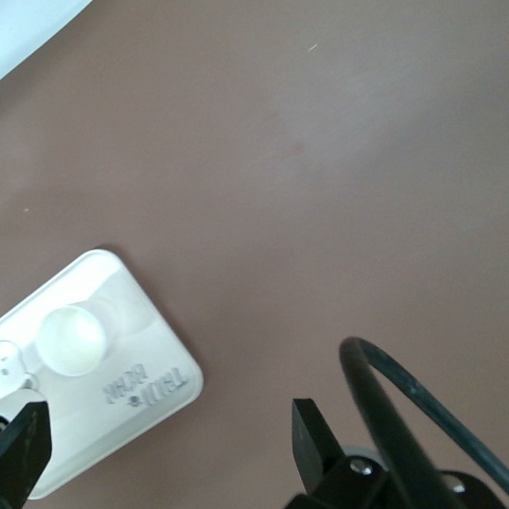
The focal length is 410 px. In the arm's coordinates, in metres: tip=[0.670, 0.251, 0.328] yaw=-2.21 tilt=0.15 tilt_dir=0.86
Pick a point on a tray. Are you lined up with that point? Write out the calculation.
Tray: at (142, 350)
Where the gripper would land: (228, 277)
Offset right in the image ≈ -0.105 m
Offset up in the image ≈ -0.092 m
Image right, in the arm's axes = (cos(yaw), sin(yaw)) = (cos(-2.21), sin(-2.21)) = (-0.597, -0.803)
Image up, in the arm's axes = (-sin(yaw), cos(yaw)) = (0.803, -0.597)
Move = offset right × image right + offset up × image up = -0.105 × (-0.597, -0.803) + (-0.092) × (0.803, -0.597) = (-0.011, 0.139) m
New position = tip + move = (0.670, 0.251) + (-0.011, 0.139) = (0.659, 0.390) m
Length of the move = √((-0.011)² + 0.139²) = 0.139 m
Lined up (within 0.02 m)? 0.139 ≥ 0.02, so no
